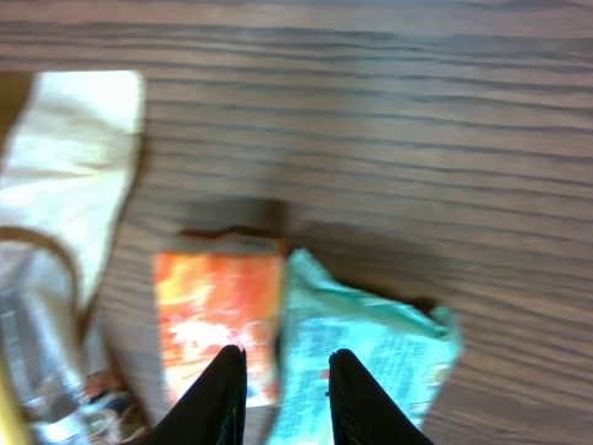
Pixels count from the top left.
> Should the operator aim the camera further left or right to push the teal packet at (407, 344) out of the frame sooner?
left
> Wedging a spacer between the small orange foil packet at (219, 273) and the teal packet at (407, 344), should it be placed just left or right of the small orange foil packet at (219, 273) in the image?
right
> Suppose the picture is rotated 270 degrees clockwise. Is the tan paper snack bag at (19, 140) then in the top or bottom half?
bottom
